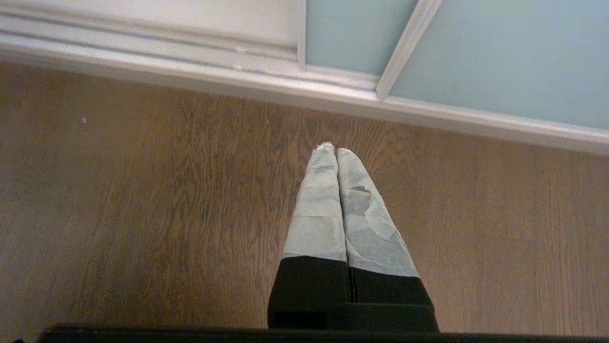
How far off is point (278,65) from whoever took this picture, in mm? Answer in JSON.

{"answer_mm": 643}

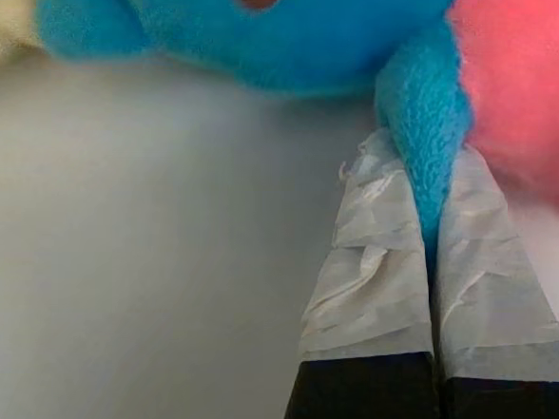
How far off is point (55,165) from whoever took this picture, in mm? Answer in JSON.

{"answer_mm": 170}

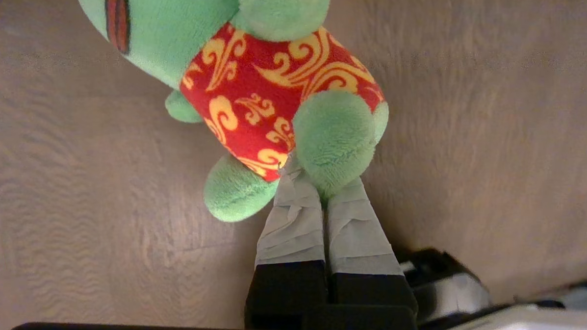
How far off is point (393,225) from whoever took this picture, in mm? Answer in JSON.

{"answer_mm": 859}

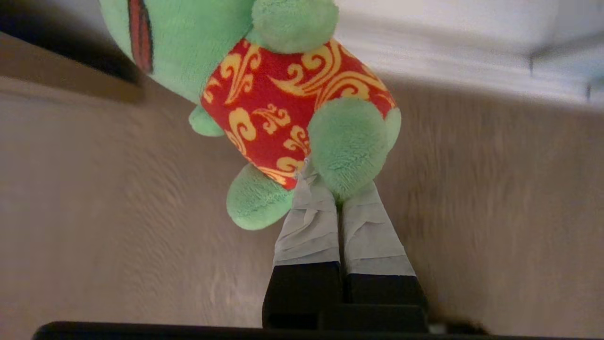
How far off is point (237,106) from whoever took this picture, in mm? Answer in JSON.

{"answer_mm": 122}

